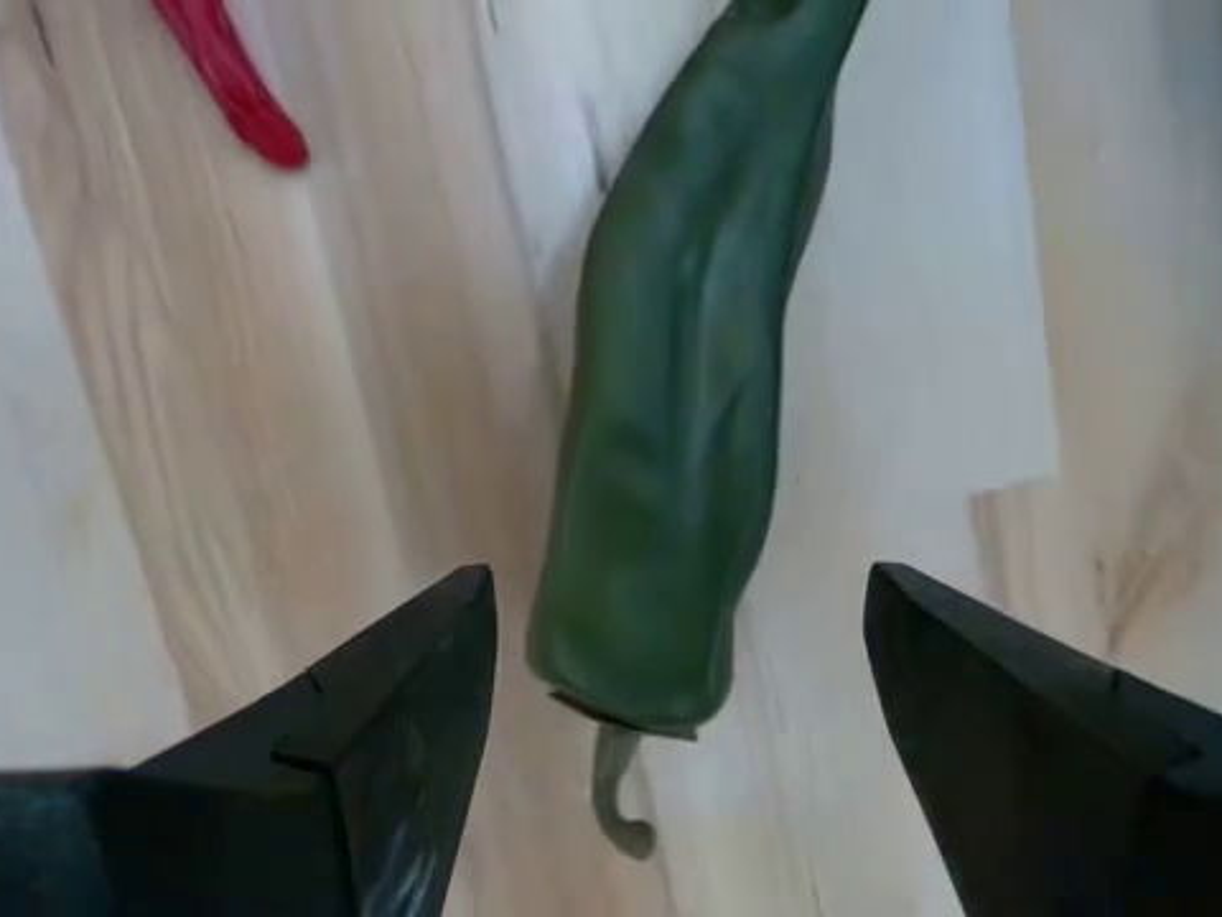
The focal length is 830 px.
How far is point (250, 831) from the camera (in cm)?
4.7
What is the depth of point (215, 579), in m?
0.146
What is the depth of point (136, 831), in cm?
3.8
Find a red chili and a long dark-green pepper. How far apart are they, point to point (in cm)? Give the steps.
Red chili: at (230, 75), depth ≈ 13.0 cm
Long dark-green pepper: at (688, 436), depth ≈ 12.4 cm
Offset across the image ≈ 9.2 cm
Depth offset = 13.0 - 12.4 = 0.6 cm
Total distance = √(offset across the image² + depth offset²) = √(9.2² + 0.6²) = 9.2 cm
